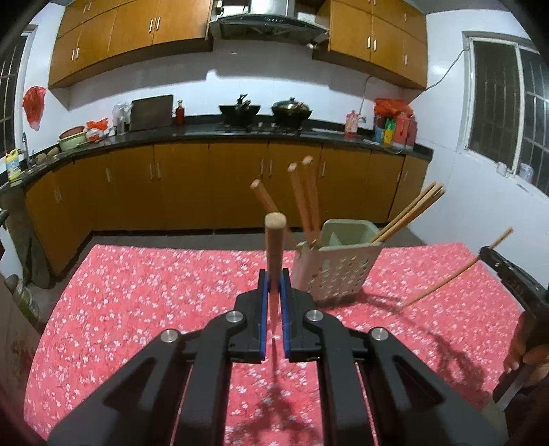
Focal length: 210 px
If you measured straight from pixel (425, 259) to pixel (126, 184) with a ruler, what would you get? [m] -> 1.75
Which is the closer of the two, pixel (331, 295) or pixel (425, 259)? -> pixel (331, 295)
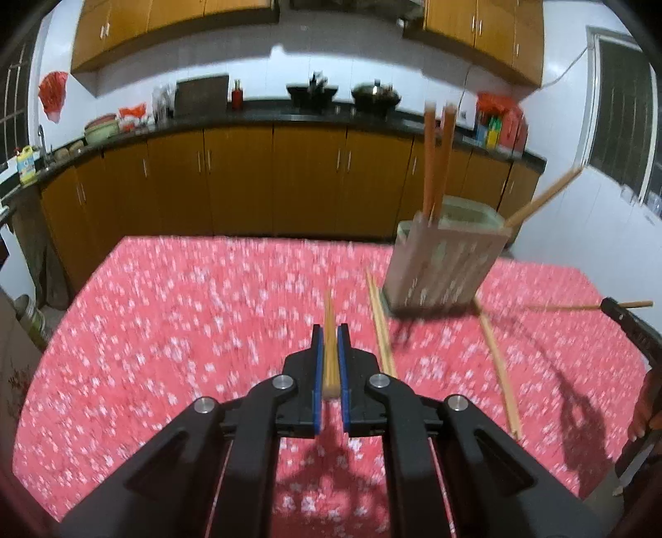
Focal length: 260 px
If you measured straight from pixel (289, 391) to pixel (251, 199) with a ruler, what would you get? [m] -> 1.46
Which is the closer of the two, pixel (251, 199) or pixel (289, 391)? -> pixel (289, 391)
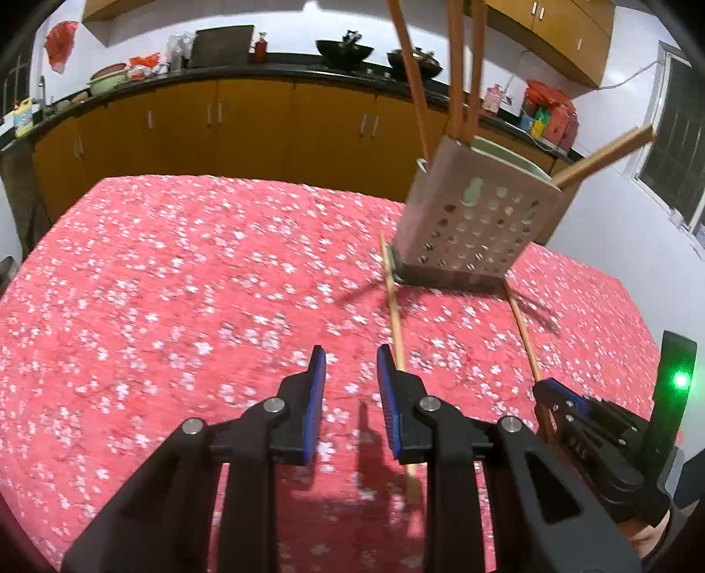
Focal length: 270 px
If you measured straight from pixel (313, 302) to pixel (370, 503) with a ruler, what would you get? [m] -> 0.16
Which is the closer of the two, pixel (313, 302) or pixel (204, 363)? -> pixel (204, 363)
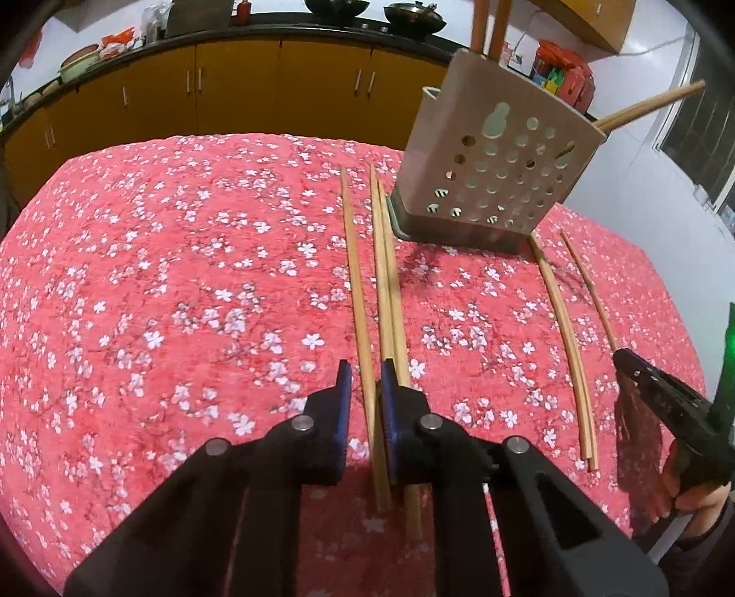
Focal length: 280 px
If you measured straight from pixel (359, 393) to pixel (379, 88) with a ruler, what would you get? [m] -> 1.32
Which is the closer of the two, pixel (359, 393) or pixel (580, 239)? -> pixel (359, 393)
